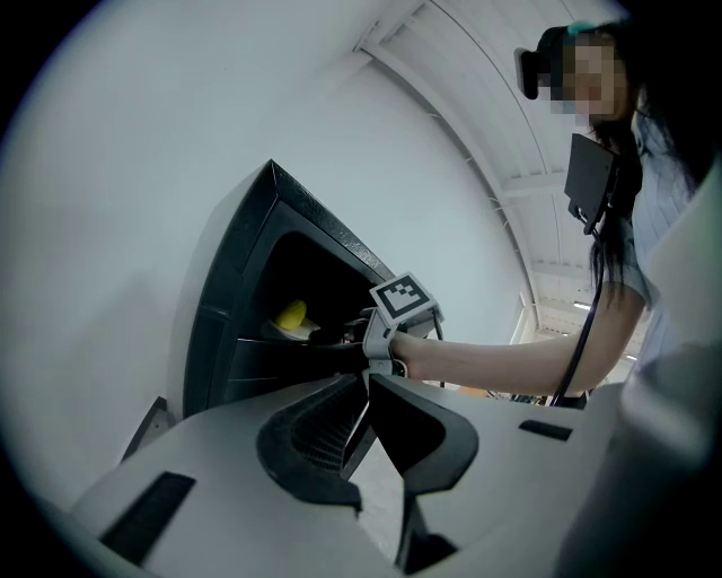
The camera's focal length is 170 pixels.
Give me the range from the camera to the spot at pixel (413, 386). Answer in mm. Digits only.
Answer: 85
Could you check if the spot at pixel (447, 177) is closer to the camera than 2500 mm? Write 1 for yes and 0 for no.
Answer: 1
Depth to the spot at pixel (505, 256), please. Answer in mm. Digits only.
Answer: 2040
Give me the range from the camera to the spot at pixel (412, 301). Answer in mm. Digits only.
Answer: 192
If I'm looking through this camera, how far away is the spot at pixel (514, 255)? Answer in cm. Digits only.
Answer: 226.2
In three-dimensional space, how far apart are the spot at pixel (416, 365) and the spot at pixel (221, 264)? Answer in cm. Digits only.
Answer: 20.9
